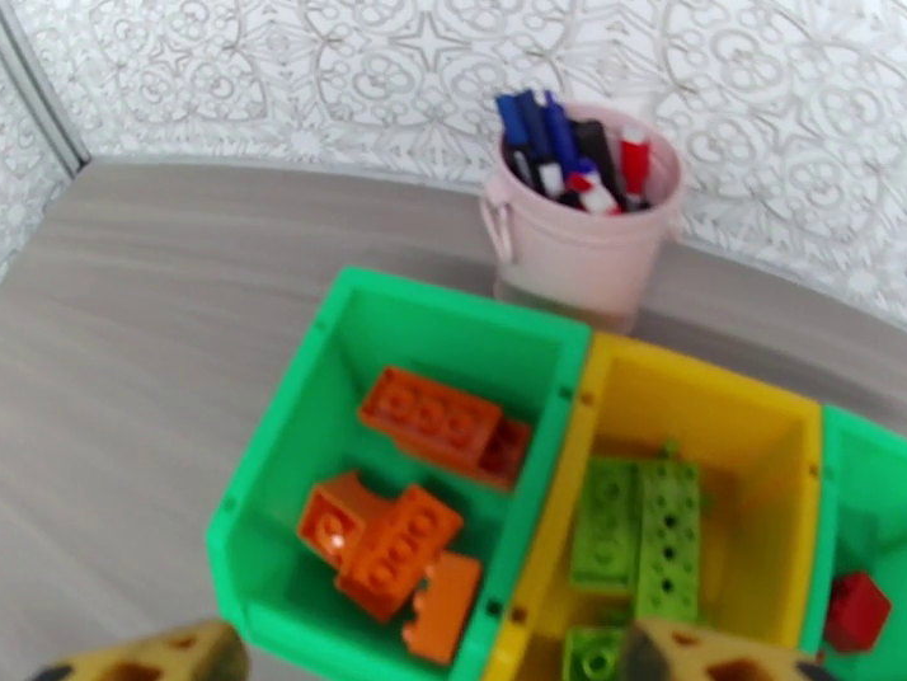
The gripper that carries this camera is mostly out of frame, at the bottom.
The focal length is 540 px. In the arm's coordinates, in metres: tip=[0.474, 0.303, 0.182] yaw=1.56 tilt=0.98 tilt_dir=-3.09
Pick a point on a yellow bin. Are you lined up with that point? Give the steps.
Yellow bin: at (699, 380)
Spot straight below the gripper: (470, 653)
Offset right in the image ≈ 0.104 m
Offset up in the image ≈ 0.104 m
Image right, in the arm's axes = (cos(yaw), sin(yaw)) = (cos(1.56), sin(1.56)) = (0.011, 1.000)
Image up, in the arm's axes = (-sin(yaw), cos(yaw)) = (-1.000, 0.011)
Move = offset right × image right + offset up × image up = 0.104 × (0.011, 1.000) + 0.104 × (-1.000, 0.011) = (-0.103, 0.105) m
Target = tip + move = (0.474, 0.303) + (-0.103, 0.105) = (0.371, 0.408) m
Distance to move = √((-0.103)² + 0.105²) = 0.147 m
Lined up (within 0.02 m)? 0.147 ≥ 0.02, so no
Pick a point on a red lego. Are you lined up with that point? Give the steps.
Red lego: at (858, 609)
Spot straight below the gripper: (470, 653)
Offset right in the image ≈ 0.207 m
Offset up in the image ≈ -0.014 m (as if seen from straight overhead; perspective puts the point's pixel above the landing spot)
Image right, in the arm's axes = (cos(yaw), sin(yaw)) = (cos(1.56), sin(1.56)) = (0.011, 1.000)
Image up, in the arm's axes = (-sin(yaw), cos(yaw)) = (-1.000, 0.011)
Move = offset right × image right + offset up × image up = 0.207 × (0.011, 1.000) + (-0.014) × (-1.000, 0.011) = (0.016, 0.207) m
Target = tip + move = (0.474, 0.303) + (0.016, 0.207) = (0.490, 0.510) m
Distance to move = √(0.016² + 0.207²) = 0.208 m
Lined up (within 0.02 m)? 0.208 ≥ 0.02, so no
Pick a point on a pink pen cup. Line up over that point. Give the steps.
Pink pen cup: at (578, 242)
Spot straight below the gripper: (470, 653)
Offset right in the image ≈ 0.054 m
Offset up in the image ≈ 0.161 m
Image right, in the arm's axes = (cos(yaw), sin(yaw)) = (cos(1.56), sin(1.56)) = (0.011, 1.000)
Image up, in the arm's axes = (-sin(yaw), cos(yaw)) = (-1.000, 0.011)
Move = offset right × image right + offset up × image up = 0.054 × (0.011, 1.000) + 0.161 × (-1.000, 0.011) = (-0.160, 0.056) m
Target = tip + move = (0.474, 0.303) + (-0.160, 0.056) = (0.314, 0.359) m
Distance to move = √((-0.160)² + 0.056²) = 0.170 m
Already lined up (within 0.02 m)? 0.170 ≥ 0.02, so no
